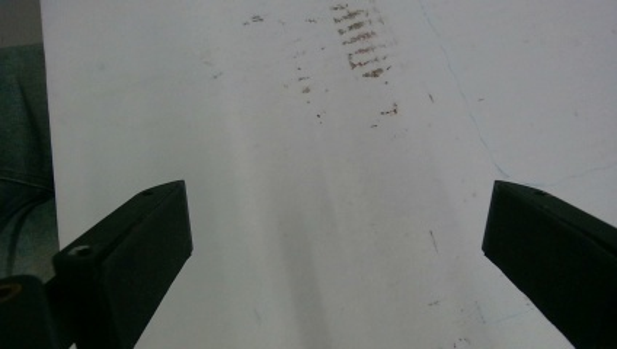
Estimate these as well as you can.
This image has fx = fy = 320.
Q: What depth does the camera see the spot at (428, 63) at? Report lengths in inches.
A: 9.8 in
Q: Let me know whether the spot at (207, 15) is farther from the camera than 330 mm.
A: No
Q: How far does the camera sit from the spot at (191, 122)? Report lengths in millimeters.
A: 227 mm
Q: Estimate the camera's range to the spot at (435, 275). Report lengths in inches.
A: 8.1 in
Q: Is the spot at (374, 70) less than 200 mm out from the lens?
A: No
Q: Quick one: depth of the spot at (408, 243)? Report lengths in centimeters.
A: 21.1 cm
